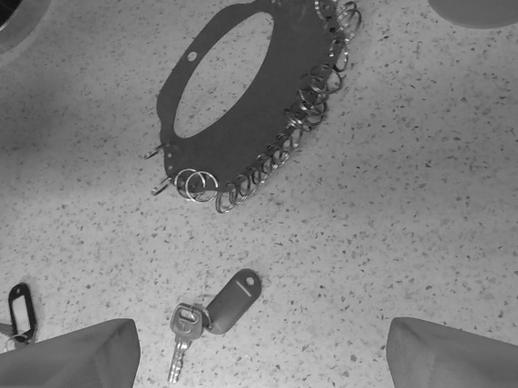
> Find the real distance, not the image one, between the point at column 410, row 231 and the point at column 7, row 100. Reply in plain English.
Around 38.6 cm.
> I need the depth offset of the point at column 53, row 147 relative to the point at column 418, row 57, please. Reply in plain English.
About 9.1 cm further away.
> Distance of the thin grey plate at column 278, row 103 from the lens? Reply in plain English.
It's 25.1 cm away.
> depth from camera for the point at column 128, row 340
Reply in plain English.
Close to 8.7 cm.
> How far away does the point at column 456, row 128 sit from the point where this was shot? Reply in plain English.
Estimated at 21.0 cm.
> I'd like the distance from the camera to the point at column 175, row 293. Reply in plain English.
About 24.9 cm from the camera.
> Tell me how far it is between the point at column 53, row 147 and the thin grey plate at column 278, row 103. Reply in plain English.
I'd say 21.0 cm.
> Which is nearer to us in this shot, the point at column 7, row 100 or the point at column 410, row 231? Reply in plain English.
the point at column 410, row 231
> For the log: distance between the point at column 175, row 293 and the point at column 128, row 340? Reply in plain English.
Roughly 16.7 cm in a straight line.
